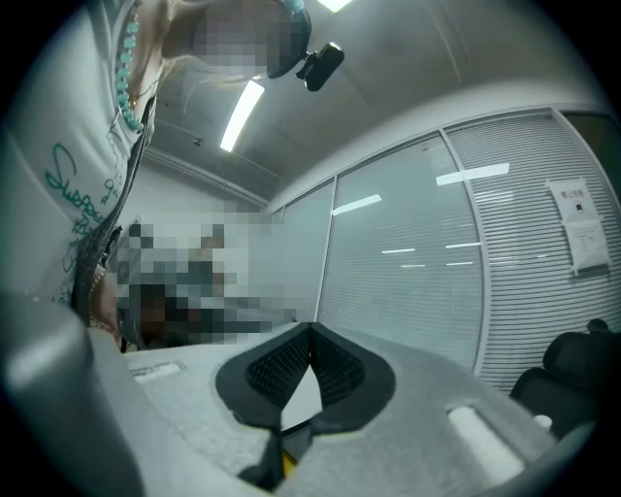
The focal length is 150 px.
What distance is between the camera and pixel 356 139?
148.2cm

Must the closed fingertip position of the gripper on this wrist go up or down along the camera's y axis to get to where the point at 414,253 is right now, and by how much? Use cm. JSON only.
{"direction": "up", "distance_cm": 4.1}

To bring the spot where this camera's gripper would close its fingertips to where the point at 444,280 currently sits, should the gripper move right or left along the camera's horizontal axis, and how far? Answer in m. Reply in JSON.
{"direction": "right", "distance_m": 0.706}

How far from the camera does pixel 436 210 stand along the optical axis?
72.8 cm

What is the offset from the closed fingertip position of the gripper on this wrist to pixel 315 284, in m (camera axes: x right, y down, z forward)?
(0.037, 0.249, 1.204)

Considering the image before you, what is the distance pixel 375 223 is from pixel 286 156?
261.0 cm

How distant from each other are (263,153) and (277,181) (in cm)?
69.8

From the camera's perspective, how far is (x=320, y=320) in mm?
1154

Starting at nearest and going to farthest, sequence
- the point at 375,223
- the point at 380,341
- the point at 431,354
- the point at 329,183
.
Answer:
1. the point at 431,354
2. the point at 380,341
3. the point at 375,223
4. the point at 329,183

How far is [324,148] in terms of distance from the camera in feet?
6.506

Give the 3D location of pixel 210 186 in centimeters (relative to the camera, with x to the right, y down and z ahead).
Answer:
(-226.7, -143.8, 270.4)

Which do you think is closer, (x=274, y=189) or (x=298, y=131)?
(x=298, y=131)

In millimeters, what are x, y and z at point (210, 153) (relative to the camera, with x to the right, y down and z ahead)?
(-2219, -2124, 2443)

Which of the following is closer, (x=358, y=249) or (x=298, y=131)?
(x=358, y=249)

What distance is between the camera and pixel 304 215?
1843 millimetres

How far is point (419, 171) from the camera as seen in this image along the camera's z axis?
33.69 inches

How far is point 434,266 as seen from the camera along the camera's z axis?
2.216ft

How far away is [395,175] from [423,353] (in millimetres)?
1236

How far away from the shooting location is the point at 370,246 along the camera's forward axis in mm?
1027

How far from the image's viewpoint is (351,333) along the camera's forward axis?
0.920 m

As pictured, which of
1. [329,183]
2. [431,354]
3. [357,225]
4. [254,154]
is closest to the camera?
[431,354]

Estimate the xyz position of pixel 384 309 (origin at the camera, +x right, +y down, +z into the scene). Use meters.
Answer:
(0.446, 0.355, 0.819)

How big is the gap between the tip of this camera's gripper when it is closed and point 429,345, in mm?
879

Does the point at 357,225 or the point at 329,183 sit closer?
the point at 357,225

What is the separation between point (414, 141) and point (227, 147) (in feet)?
8.059

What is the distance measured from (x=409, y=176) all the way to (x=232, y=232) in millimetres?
2992

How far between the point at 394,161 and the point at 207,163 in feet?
12.396
